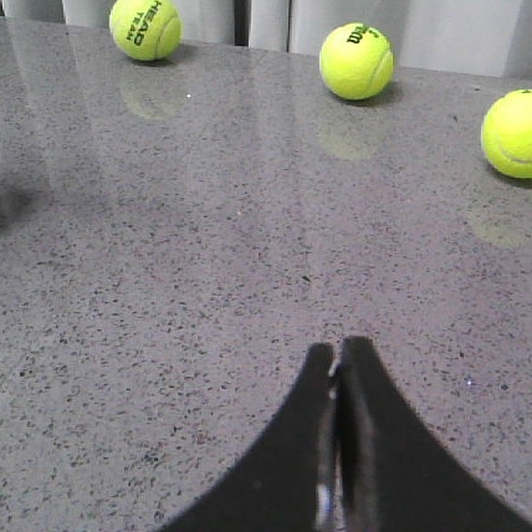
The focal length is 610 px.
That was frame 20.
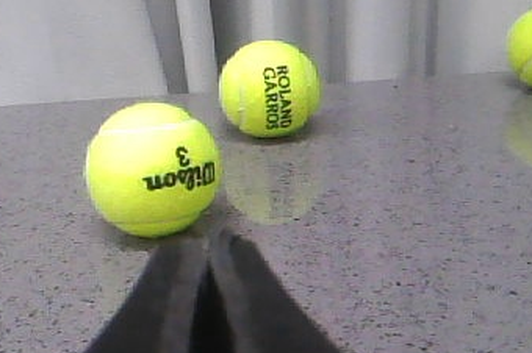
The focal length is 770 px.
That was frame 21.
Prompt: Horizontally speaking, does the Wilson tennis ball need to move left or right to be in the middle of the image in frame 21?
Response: Right.

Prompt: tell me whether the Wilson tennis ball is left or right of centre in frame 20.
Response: Right.

